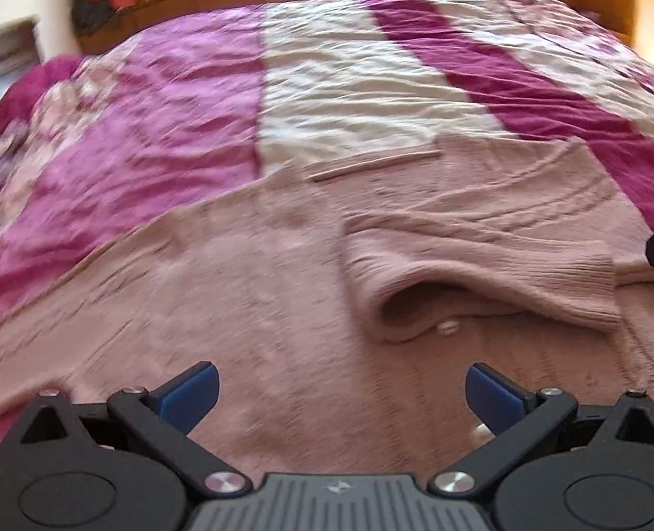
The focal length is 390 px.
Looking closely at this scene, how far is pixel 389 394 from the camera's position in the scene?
0.191 meters

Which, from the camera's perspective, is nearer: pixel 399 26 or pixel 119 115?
pixel 119 115

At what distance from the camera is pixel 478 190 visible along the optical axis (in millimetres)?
297

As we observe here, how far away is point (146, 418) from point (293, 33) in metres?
1.000

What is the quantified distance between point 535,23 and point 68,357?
46.89 inches

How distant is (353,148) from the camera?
409mm

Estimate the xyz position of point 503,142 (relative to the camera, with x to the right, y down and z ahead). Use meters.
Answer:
(0.178, -0.126, 0.353)

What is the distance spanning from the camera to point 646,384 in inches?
6.19

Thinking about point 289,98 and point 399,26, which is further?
point 399,26

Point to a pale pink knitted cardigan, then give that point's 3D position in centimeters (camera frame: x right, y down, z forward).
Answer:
(257, 283), at (-4.9, 1.2, 27.5)

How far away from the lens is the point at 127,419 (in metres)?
0.075

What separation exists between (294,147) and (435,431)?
0.334 metres

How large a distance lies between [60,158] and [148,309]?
56.0 cm

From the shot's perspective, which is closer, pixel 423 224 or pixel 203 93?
pixel 423 224

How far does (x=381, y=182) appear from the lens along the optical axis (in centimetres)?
34.5

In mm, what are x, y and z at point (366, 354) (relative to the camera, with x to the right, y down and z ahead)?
(22, 49, 210)

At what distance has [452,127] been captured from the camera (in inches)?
16.40

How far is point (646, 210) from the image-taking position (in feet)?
0.872
